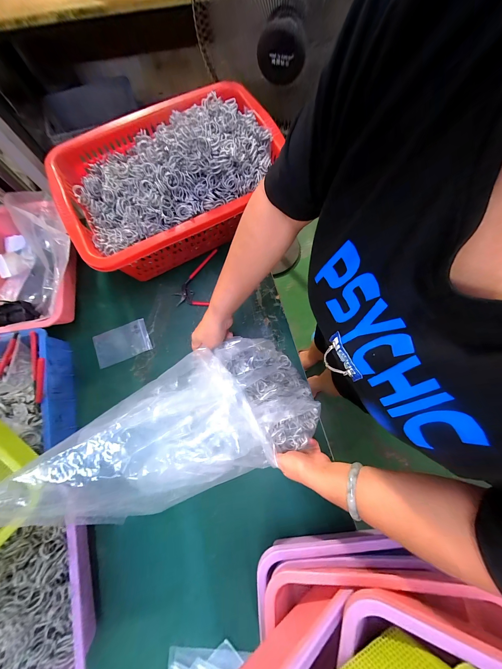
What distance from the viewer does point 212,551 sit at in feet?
1.442

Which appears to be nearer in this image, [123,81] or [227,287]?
[227,287]

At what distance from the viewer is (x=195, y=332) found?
44.0 centimetres

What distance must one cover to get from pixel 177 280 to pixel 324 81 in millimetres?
459

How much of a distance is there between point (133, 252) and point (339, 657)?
605 millimetres

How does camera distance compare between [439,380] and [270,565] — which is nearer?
[439,380]

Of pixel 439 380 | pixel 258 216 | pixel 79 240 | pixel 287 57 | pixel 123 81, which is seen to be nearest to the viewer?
pixel 439 380

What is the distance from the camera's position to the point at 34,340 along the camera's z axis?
445mm

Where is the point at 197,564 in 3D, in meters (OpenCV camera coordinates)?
(-0.101, 0.436, 0.434)

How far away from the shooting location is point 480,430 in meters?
0.145

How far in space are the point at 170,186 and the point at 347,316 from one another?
1.299 feet

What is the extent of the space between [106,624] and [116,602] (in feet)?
0.101

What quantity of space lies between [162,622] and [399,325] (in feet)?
2.084

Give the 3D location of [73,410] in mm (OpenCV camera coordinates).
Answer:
(-372, 159, 480)

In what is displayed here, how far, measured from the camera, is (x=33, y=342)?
1.457ft

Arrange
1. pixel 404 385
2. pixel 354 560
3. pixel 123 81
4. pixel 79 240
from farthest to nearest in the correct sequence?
1. pixel 123 81
2. pixel 79 240
3. pixel 354 560
4. pixel 404 385

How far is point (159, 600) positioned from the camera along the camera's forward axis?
1.374ft

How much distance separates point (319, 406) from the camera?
44.6 cm

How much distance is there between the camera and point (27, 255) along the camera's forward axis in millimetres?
533

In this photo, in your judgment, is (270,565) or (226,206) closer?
(270,565)

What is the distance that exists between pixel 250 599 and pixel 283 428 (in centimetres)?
30.9

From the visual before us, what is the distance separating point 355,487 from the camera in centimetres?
30.2

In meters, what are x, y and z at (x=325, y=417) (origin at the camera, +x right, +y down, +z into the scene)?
(0.363, 0.405, 1.122)
